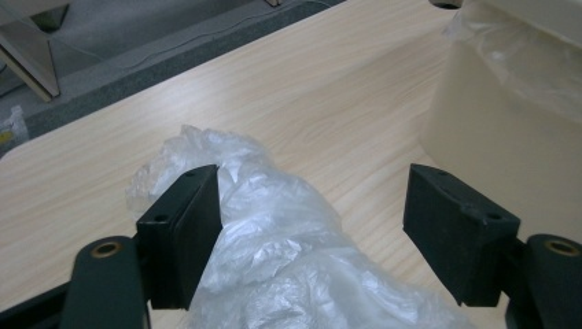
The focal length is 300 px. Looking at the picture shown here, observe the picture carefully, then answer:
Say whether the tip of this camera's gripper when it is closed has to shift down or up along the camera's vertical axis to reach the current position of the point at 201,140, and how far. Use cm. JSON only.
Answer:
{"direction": "up", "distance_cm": 2.3}

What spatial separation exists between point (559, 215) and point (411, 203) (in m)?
0.146

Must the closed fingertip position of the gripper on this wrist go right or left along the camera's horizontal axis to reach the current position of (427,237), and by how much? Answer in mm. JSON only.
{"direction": "right", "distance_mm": 30}

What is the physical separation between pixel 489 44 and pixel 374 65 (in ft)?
0.591

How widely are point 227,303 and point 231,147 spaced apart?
0.333 ft

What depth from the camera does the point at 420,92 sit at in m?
0.299

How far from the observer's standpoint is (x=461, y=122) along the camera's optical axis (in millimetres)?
204

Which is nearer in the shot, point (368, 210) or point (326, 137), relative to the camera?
point (368, 210)

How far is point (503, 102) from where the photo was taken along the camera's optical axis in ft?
0.550

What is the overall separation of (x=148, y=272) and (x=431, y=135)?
9.12 inches

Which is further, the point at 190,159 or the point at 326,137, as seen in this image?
the point at 326,137

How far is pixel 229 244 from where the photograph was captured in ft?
0.486

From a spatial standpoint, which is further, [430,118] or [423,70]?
[423,70]

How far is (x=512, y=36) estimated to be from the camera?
0.143m

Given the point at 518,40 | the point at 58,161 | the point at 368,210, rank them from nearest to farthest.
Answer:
1. the point at 518,40
2. the point at 368,210
3. the point at 58,161

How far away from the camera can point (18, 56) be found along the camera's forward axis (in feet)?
3.922

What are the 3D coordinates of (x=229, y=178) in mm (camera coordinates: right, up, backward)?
(-36, -9, -179)

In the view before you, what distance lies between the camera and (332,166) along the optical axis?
0.258 meters

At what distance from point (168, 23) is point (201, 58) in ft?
1.350

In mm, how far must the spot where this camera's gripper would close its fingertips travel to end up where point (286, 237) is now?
50

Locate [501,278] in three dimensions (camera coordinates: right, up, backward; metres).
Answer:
(0.049, -0.027, -0.068)

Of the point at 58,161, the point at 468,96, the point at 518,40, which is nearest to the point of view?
the point at 518,40

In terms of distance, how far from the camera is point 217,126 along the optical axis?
0.295 metres

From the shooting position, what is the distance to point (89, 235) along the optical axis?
0.241m

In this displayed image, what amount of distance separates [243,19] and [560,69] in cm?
163.9

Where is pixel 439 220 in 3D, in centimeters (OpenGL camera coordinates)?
(4.1, -1.5, -8.1)

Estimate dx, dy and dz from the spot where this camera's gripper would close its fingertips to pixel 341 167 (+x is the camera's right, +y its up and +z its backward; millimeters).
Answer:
(34, 4, -144)
